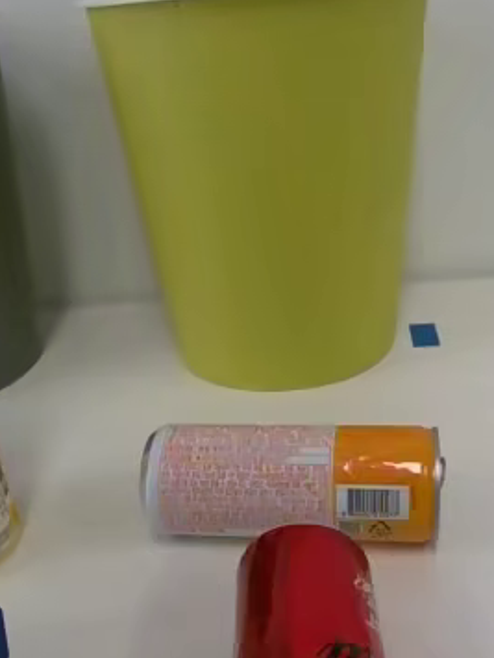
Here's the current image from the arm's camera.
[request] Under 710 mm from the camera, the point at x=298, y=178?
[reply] Yes.
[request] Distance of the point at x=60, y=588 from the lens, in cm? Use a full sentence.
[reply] Looking through the camera, the point at x=60, y=588 is about 32.4 cm away.
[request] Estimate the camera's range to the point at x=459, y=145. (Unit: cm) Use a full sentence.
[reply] The depth of the point at x=459, y=145 is 57.3 cm.
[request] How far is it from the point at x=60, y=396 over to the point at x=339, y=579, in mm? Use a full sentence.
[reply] The segment joining the point at x=60, y=396 and the point at x=339, y=579 has a length of 299 mm.
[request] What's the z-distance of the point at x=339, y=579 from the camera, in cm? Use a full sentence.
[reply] Measured from the camera, the point at x=339, y=579 is 24.5 cm away.
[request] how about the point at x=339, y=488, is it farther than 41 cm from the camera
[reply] No.
